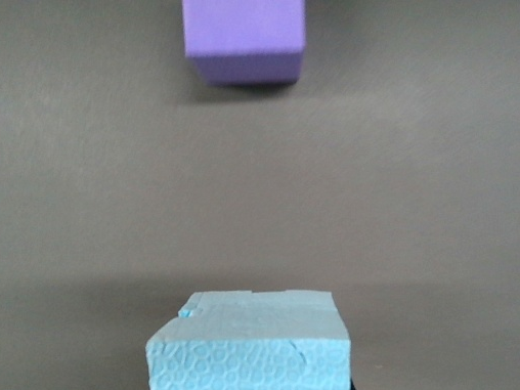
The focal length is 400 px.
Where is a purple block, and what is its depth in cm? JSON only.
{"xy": [244, 38], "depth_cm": 19.9}
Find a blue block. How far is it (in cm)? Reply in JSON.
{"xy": [248, 384], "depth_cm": 11.0}
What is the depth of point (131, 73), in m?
0.260
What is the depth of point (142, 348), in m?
0.287
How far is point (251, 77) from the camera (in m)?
0.246
